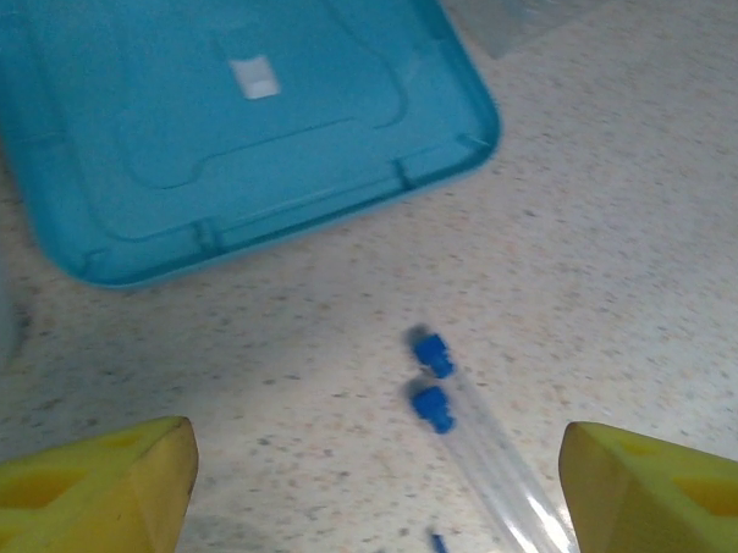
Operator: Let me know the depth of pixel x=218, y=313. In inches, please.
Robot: ~8.9 inches
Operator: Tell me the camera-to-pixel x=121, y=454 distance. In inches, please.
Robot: ~2.9 inches
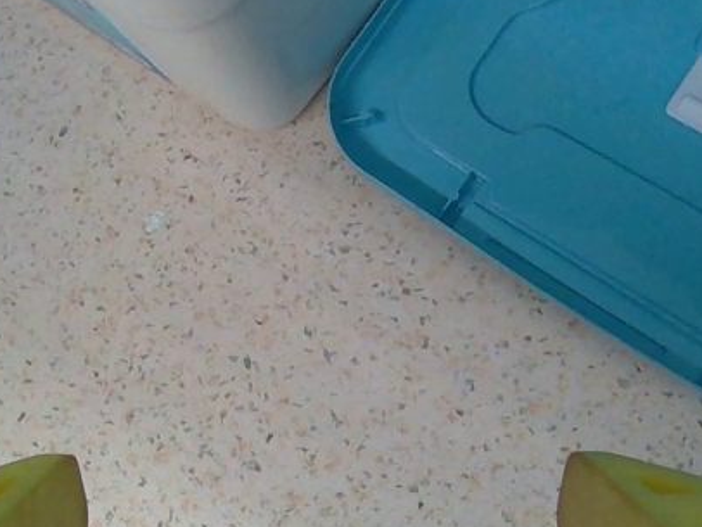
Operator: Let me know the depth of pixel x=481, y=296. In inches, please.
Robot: ~10.2 inches
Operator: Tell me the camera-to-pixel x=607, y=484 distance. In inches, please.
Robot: ~3.2 inches
